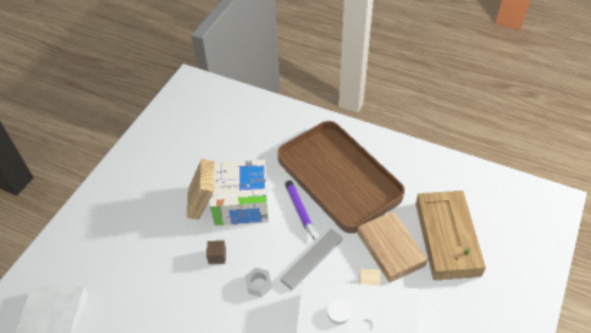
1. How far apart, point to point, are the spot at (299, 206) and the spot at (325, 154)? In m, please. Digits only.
0.135
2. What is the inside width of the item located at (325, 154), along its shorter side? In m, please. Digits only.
0.130
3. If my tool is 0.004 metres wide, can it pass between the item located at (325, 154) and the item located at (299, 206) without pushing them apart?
yes
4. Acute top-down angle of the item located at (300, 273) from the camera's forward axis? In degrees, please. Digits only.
44
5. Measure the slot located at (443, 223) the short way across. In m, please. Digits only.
0.040
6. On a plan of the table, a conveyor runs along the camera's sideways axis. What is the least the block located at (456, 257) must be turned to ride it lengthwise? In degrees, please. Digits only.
86
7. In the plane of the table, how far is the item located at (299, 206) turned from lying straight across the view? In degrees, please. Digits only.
70
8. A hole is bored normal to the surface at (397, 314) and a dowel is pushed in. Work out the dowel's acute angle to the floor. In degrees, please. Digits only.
90
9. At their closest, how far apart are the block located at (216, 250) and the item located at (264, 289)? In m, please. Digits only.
0.048
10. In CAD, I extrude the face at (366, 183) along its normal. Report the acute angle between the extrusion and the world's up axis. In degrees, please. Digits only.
0
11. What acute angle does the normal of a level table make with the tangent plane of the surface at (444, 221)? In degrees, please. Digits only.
89
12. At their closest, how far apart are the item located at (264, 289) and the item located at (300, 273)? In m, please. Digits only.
0.016
